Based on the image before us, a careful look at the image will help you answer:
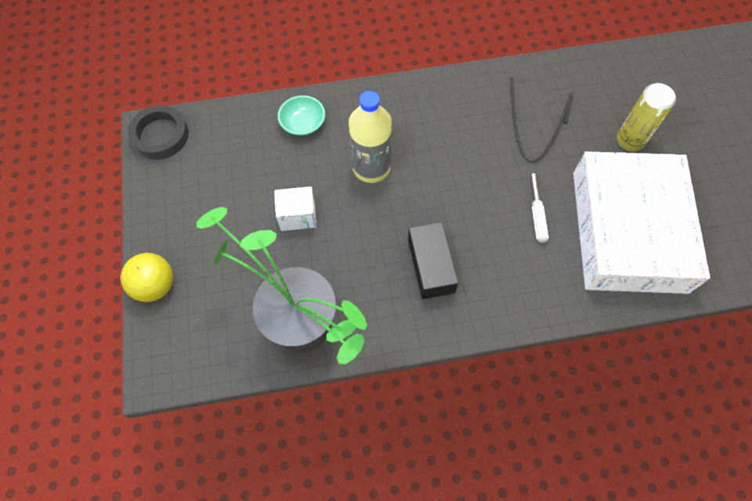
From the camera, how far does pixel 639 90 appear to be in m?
1.162

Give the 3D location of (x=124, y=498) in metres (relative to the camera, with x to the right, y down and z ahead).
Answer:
(-0.641, 0.633, 1.528)

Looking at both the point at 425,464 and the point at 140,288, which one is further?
the point at 425,464

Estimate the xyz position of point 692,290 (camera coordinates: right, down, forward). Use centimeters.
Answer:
(51.6, 6.5, 97.7)

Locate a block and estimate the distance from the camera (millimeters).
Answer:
(432,261), 968 millimeters

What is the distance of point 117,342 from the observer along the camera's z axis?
5.558 ft

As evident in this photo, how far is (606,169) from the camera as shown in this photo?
1009 millimetres

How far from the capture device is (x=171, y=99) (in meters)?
2.035

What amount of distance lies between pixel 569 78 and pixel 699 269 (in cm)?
45.7

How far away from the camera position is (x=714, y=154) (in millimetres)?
1102

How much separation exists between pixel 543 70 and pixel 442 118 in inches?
9.20

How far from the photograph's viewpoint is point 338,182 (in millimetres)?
1085

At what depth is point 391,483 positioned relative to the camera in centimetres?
153.7

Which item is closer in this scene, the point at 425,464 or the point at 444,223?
the point at 444,223

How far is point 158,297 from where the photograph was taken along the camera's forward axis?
964 millimetres

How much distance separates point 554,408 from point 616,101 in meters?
0.846

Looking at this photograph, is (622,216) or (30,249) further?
(30,249)

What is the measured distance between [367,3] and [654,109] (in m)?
1.473
